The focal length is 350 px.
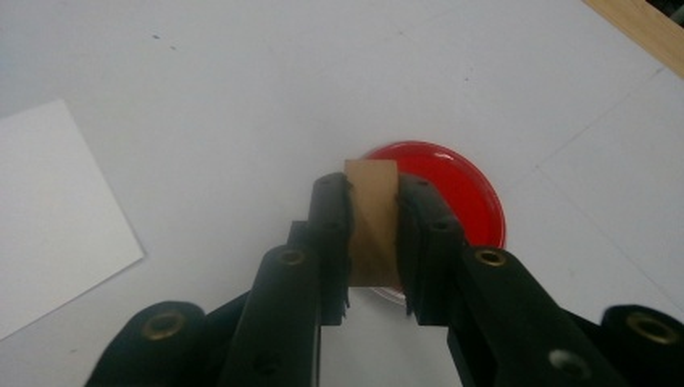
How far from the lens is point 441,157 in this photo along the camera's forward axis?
0.579ft

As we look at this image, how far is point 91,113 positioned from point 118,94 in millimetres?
17

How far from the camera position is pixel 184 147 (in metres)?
0.175

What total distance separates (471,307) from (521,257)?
0.128 metres

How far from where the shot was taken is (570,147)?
208 millimetres

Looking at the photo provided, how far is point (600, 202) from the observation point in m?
0.195

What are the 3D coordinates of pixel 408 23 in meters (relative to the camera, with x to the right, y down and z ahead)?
(0.045, -0.114, 0.234)

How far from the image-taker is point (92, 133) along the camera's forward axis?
172 mm

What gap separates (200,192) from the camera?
166 millimetres

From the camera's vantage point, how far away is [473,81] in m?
0.220

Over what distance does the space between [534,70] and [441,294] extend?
0.213 m

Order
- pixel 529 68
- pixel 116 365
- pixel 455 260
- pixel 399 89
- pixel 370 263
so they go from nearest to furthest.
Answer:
pixel 116 365 < pixel 455 260 < pixel 370 263 < pixel 399 89 < pixel 529 68

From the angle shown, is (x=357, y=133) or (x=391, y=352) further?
(x=357, y=133)

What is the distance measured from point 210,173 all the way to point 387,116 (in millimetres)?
100

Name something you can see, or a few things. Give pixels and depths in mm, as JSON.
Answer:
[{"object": "small brown block", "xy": [371, 220], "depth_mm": 100}]

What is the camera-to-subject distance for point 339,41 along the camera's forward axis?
0.219 m

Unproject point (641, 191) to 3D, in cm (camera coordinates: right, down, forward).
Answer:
(17.4, -0.1, 20.2)

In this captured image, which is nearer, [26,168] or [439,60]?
[26,168]
